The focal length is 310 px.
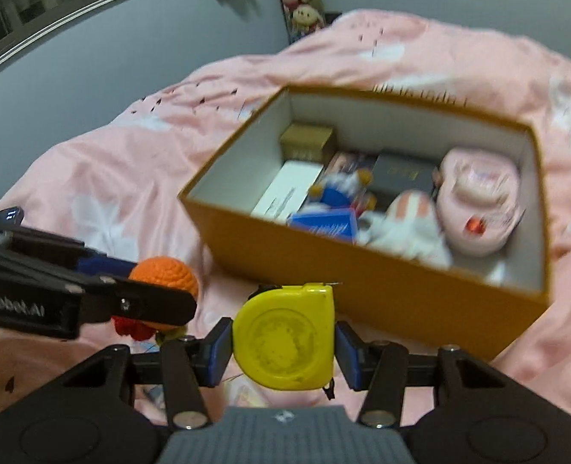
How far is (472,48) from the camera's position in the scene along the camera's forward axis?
0.444 meters

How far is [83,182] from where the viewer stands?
0.330 metres

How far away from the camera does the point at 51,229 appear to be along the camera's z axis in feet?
0.888

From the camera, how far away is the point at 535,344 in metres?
0.188

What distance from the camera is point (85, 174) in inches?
13.27

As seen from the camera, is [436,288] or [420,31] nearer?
[436,288]

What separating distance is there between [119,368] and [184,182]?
0.366 meters

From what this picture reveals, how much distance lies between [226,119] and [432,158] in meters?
0.326

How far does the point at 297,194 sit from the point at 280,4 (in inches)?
81.28

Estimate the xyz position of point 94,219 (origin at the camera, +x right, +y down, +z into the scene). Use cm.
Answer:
(-22.0, -1.8, 32.4)

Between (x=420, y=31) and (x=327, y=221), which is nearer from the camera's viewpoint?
(x=327, y=221)

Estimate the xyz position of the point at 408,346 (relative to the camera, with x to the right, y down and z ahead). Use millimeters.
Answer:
(111, 101, 259)

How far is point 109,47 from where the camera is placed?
3.468 feet

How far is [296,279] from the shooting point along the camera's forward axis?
26.9 centimetres

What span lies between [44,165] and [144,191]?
0.149 metres

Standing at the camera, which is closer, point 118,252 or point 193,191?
point 193,191

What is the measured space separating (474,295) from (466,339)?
6.9 cm

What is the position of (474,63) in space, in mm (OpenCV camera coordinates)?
(319, -292, 420)

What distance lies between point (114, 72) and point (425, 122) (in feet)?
4.420

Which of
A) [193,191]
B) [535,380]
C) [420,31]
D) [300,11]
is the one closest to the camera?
[535,380]

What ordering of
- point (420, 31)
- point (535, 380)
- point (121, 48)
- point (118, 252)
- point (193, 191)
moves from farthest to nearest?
1. point (121, 48)
2. point (420, 31)
3. point (118, 252)
4. point (193, 191)
5. point (535, 380)

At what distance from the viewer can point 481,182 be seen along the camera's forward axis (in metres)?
0.281

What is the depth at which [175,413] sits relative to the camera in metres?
0.056
